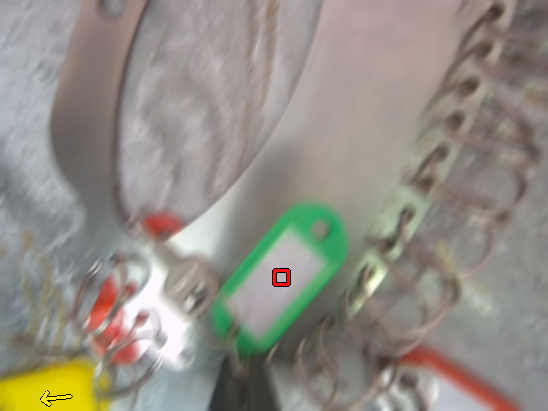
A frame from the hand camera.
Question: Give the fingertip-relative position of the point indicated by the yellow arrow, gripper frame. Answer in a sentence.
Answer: 6.8 centimetres to the left, 2.2 centimetres down and 0.6 centimetres forward to get there.

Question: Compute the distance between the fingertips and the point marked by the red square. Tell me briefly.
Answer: Close to 2.9 centimetres.

